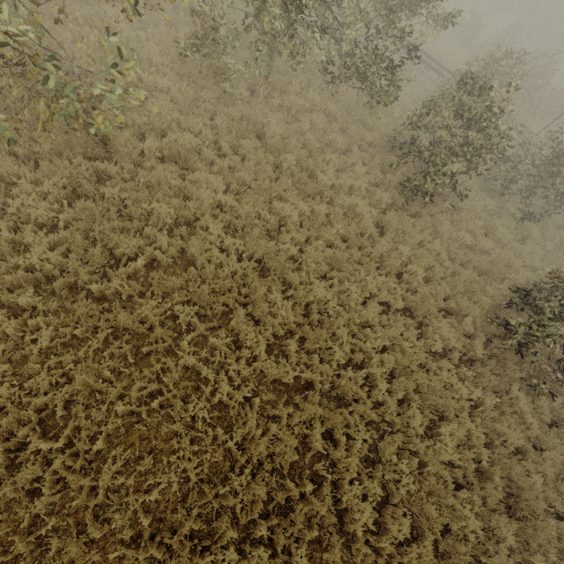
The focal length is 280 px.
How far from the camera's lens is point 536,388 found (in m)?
7.71

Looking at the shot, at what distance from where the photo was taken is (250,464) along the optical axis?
453 cm

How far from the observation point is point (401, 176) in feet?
34.6

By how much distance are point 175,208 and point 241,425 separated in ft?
15.2

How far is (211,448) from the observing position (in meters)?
4.53

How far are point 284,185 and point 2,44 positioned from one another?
5.52m

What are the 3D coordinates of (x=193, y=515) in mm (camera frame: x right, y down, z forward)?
(-1308, 3455, 4164)

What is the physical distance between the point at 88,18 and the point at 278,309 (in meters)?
9.75

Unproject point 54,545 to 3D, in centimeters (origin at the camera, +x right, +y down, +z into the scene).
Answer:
(-284, 328, 351)

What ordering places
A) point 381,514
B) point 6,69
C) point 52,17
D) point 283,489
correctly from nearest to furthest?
point 283,489, point 381,514, point 6,69, point 52,17

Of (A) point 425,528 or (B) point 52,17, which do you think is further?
(B) point 52,17

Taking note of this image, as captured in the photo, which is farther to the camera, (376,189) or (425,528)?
(376,189)

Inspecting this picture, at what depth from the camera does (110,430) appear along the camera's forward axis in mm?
4230

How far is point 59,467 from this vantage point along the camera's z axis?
3.78 metres

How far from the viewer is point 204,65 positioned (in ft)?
30.1

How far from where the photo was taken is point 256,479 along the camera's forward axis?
15.2 feet

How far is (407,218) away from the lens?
8930 millimetres

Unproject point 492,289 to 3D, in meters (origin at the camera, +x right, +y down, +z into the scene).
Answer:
(6.60, 0.24, 8.85)

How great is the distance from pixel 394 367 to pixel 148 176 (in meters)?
7.24

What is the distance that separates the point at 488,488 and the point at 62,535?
25.3ft

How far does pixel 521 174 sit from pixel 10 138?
16398 millimetres

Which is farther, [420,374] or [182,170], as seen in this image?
[182,170]

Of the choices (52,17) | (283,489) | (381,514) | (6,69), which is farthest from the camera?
(52,17)
